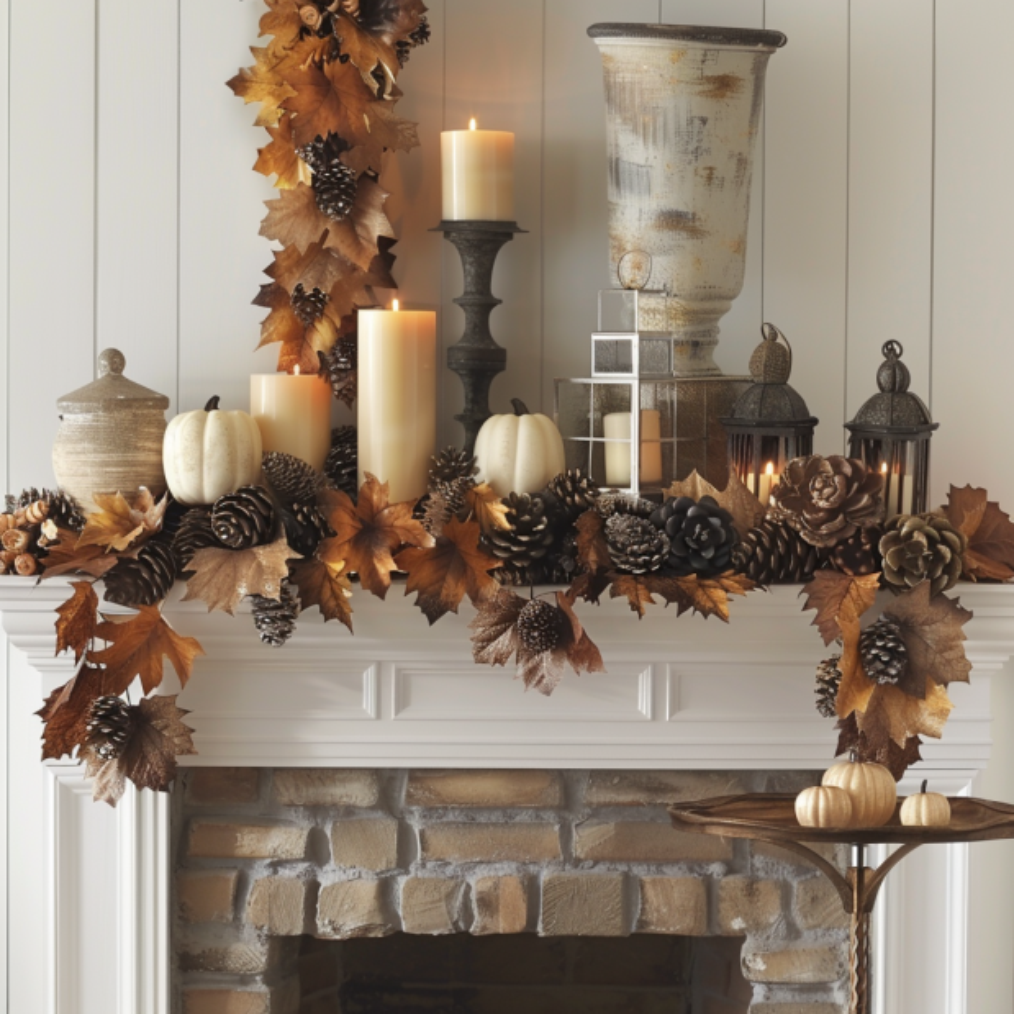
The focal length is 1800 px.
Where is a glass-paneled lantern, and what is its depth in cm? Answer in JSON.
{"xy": [769, 418], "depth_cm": 197.9}
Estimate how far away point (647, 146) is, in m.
2.032
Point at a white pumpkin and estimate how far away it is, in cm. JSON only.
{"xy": [210, 454], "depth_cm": 194.7}
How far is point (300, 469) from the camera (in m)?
1.992
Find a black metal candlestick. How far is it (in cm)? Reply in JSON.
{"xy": [477, 316], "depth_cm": 208.7}
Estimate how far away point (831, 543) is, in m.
1.920
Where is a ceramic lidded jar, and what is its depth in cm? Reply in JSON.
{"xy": [110, 436], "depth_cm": 198.3}
